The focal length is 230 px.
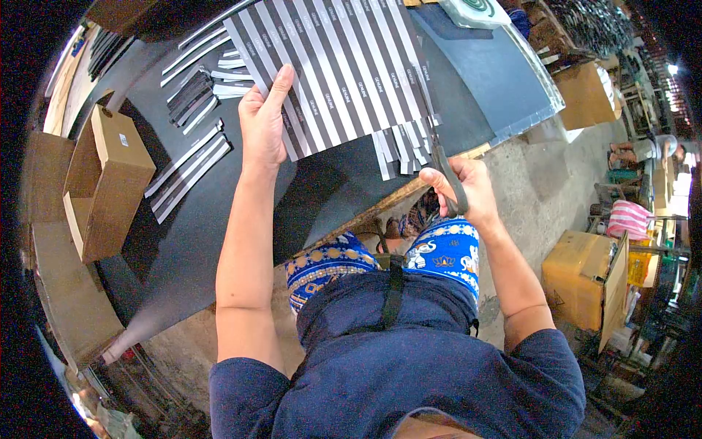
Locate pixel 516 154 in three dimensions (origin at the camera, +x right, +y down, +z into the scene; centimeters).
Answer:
(101.2, -41.3, 118.7)

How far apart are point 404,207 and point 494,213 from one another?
0.843 metres

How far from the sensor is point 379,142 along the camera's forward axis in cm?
31.9

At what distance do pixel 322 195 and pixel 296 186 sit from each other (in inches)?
1.59

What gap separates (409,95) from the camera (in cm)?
22.2

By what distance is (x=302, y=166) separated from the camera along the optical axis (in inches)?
12.22

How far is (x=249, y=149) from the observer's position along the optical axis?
0.214 meters

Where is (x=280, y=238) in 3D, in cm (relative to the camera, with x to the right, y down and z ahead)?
(-12.1, 3.2, 31.1)

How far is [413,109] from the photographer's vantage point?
0.228 m

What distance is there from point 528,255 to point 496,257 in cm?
141.8

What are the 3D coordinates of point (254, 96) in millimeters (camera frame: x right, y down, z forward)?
(-123, -135, 204)

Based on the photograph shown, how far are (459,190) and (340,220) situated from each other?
6.60 inches

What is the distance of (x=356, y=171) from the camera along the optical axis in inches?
12.61

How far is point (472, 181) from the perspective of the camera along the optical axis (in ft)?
0.798

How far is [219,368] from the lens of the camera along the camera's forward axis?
6.61 inches

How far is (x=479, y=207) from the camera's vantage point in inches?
9.48
